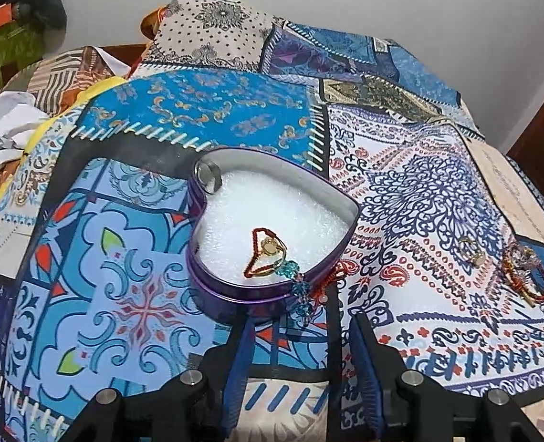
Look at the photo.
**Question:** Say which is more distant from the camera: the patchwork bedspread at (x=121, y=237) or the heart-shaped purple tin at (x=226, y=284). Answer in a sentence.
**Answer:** Of the patchwork bedspread at (x=121, y=237) and the heart-shaped purple tin at (x=226, y=284), the one sitting further away is the patchwork bedspread.

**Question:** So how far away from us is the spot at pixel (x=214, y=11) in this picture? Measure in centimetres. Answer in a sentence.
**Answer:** The distance from the camera to the spot at pixel (x=214, y=11) is 47 cm.

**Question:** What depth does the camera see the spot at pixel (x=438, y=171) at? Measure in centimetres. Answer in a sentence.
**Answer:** Measured from the camera, the spot at pixel (x=438, y=171) is 21 cm away.

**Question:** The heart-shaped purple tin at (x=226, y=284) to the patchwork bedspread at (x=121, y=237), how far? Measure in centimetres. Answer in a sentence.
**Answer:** distance from the heart-shaped purple tin at (x=226, y=284) to the patchwork bedspread at (x=121, y=237) is roughly 8 cm

